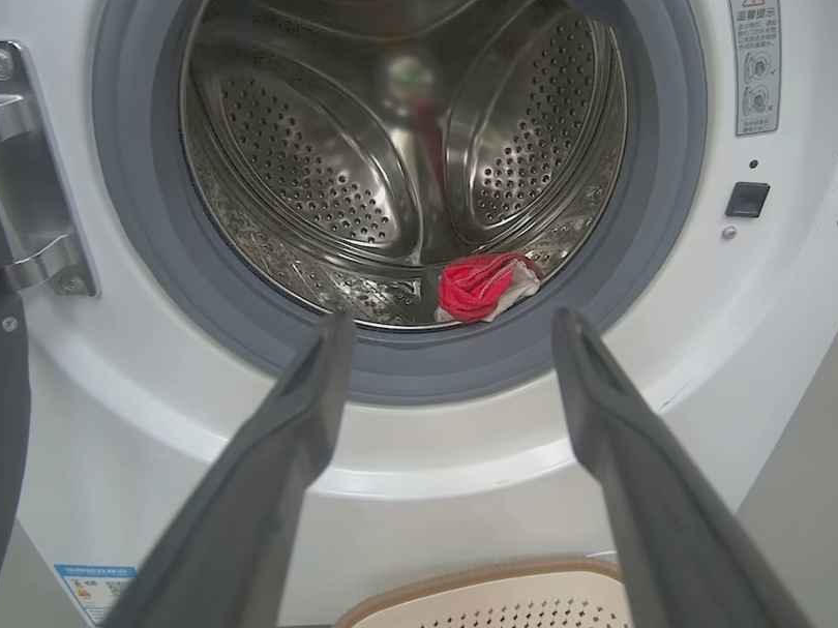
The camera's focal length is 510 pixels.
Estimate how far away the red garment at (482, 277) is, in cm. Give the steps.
Real size ≈ 4.0 cm
Edge pixels: (467, 257), (498, 298)
Size in the image = √((498 − 467)² + (298 − 257)²) = 51 px
Distance from the camera = focal length × real size / size in the image = 510 × 4.0 / 51 = 40.0 cm
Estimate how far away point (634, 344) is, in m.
0.34
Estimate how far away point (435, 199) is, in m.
0.64
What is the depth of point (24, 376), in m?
0.25
